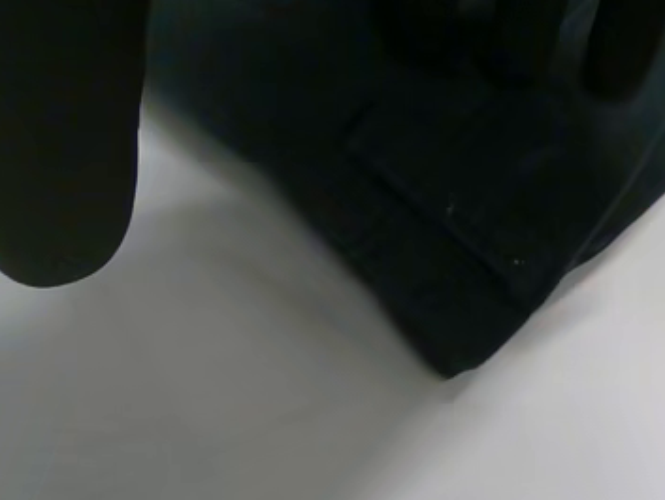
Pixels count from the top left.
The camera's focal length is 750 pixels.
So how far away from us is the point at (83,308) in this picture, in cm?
14.2 cm.
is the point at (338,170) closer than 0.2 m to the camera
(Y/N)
Y.
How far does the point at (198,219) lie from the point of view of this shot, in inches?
6.6 in.
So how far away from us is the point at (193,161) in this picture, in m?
0.178 m.
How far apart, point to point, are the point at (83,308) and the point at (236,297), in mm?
32 mm.
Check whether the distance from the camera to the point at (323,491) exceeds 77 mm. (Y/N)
Y.
